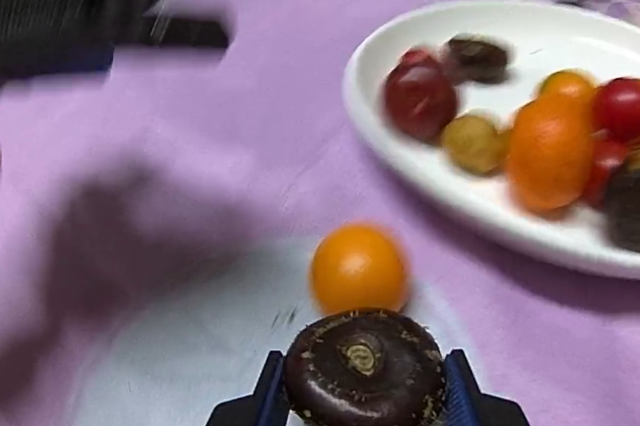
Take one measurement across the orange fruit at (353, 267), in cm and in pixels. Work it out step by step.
True span: about 3.3 cm
Opposite edges: (309, 270), (408, 265)
Apparent span = sqrt((408 - 309)^2 + (270 - 265)^2) = 99 px
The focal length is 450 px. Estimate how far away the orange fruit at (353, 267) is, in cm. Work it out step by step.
Distance from the camera = focal length * true span / apparent span = 450 * 3.3 / 99 = 15.0 cm
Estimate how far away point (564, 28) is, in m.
0.284
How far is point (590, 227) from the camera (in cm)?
17.4
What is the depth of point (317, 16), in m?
0.360
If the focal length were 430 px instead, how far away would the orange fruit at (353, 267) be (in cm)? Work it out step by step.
Distance from the camera = focal length * true span / apparent span = 430 * 3.3 / 99 = 14.3 cm
